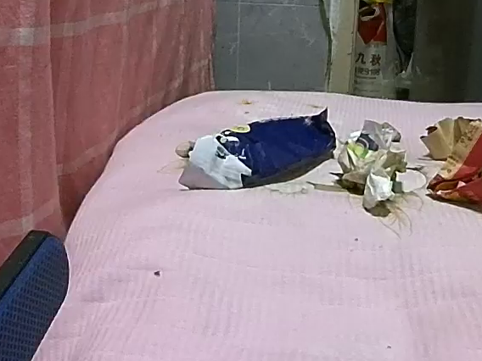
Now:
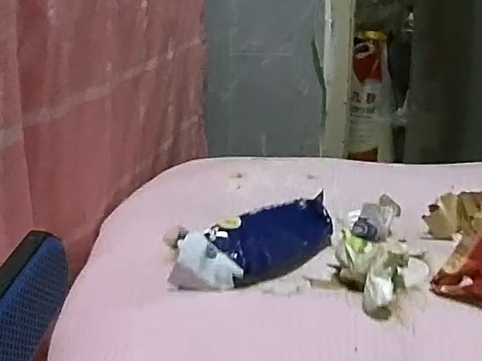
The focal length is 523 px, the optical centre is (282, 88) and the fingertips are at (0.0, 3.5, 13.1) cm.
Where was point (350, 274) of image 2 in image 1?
[352, 177]
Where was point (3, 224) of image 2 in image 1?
[29, 119]
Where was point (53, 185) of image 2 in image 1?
[72, 99]
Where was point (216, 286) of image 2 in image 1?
[226, 185]
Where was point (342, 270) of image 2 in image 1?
[344, 175]
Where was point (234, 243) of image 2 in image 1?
[243, 147]
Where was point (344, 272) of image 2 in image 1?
[346, 176]
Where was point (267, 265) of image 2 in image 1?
[274, 169]
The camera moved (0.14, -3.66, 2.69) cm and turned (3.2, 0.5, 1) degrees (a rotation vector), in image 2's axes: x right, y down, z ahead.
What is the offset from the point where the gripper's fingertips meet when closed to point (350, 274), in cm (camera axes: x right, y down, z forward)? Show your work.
In image 1: (352, 177)
Lens distortion: too large to triangulate
Depth by eye ≈ 29.4 cm
Right of the camera ≈ 4.0 cm
Down from the camera ≈ 11.1 cm
Offset = (right, down, depth) − fingertips = (4.0, 11.1, 29.4) − (0.0, 3.5, 13.1) = (4.0, 7.6, 16.3) cm
Between the fingers? no
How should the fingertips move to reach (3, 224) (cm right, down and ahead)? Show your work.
In image 1: (29, 119)
Lens distortion: too large to triangulate
Depth by eye ≈ 24.2 cm
Right of the camera ≈ -14.8 cm
Down from the camera ≈ 7.3 cm
Offset = (right, down, depth) − fingertips = (-14.8, 7.3, 24.2) − (0.0, 3.5, 13.1) = (-14.8, 3.8, 11.1) cm
Between the fingers? no
